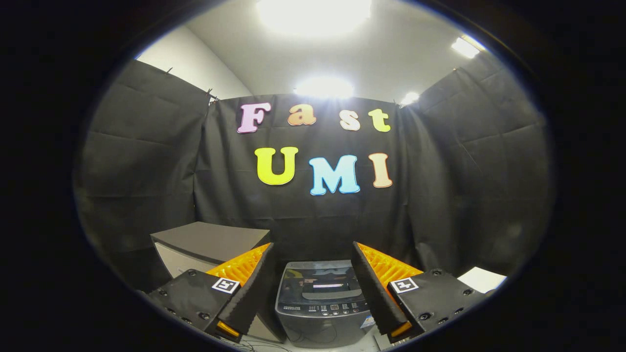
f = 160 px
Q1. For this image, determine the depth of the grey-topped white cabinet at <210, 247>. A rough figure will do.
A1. 346 mm

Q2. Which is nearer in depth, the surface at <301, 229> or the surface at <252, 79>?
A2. the surface at <301, 229>

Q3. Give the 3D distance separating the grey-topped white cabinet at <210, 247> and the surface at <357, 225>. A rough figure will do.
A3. 945 mm

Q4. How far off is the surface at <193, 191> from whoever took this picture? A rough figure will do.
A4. 887 mm

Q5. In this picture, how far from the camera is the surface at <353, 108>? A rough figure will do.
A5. 1230 mm

